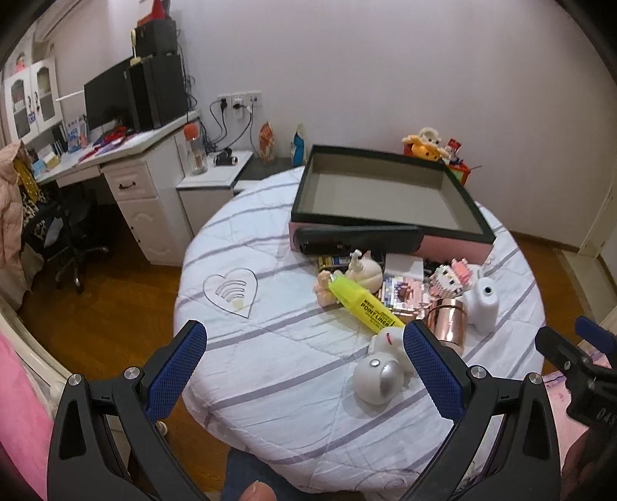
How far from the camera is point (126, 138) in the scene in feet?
2.630

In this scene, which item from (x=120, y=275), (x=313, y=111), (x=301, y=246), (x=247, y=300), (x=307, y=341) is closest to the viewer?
(x=307, y=341)

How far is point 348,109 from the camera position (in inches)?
40.48

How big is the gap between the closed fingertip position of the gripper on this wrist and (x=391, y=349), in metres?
0.096

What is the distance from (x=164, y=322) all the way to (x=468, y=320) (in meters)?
1.174

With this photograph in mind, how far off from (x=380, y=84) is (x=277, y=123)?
1.888 ft

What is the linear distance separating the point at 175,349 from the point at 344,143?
1284 mm

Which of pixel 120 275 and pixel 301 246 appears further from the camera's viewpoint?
pixel 120 275

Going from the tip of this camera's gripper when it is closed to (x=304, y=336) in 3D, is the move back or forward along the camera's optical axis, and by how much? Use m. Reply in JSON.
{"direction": "forward", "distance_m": 0.089}

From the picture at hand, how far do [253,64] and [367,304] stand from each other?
1234mm

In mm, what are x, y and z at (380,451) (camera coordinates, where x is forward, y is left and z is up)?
(138, -65, -164)

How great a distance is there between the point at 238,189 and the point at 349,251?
0.862 meters

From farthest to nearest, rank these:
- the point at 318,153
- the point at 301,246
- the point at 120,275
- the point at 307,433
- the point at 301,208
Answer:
the point at 120,275 > the point at 318,153 > the point at 301,208 > the point at 301,246 > the point at 307,433

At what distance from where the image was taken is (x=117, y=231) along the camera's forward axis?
144.4cm

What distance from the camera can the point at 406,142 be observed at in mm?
946

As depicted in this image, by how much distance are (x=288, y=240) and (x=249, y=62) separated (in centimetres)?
111.7

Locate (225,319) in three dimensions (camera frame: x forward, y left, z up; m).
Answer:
(0.230, 0.079, -0.068)

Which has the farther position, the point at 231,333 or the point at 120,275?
the point at 120,275

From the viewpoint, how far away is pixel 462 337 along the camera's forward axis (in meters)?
0.181

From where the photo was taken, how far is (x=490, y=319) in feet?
0.631

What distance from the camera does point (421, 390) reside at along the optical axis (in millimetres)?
173

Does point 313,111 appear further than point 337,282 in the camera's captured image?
Yes

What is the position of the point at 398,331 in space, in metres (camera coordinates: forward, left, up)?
(0.180, -0.080, -0.065)

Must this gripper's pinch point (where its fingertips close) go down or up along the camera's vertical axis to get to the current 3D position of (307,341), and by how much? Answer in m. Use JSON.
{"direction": "down", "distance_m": 0.049}

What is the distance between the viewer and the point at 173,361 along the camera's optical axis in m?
0.074

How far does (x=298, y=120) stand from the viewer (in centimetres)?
110.0

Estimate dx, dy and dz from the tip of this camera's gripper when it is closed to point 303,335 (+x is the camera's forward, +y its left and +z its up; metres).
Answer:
(0.090, -0.001, -0.044)
